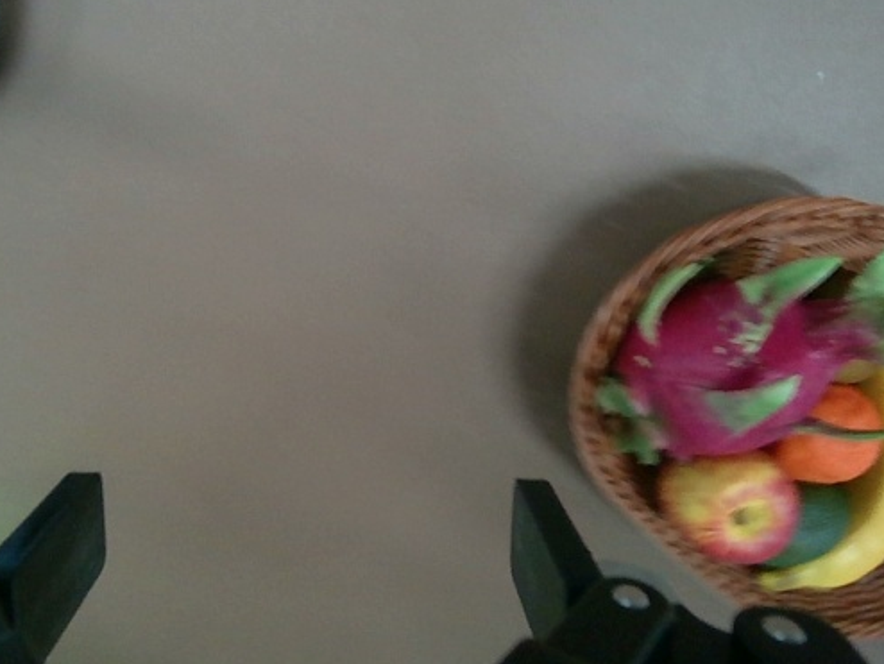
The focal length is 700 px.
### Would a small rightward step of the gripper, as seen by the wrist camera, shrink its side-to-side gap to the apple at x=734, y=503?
Yes.

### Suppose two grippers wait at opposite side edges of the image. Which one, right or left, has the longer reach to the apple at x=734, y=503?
Left.

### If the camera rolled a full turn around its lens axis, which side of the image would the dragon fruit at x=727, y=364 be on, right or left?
Right.

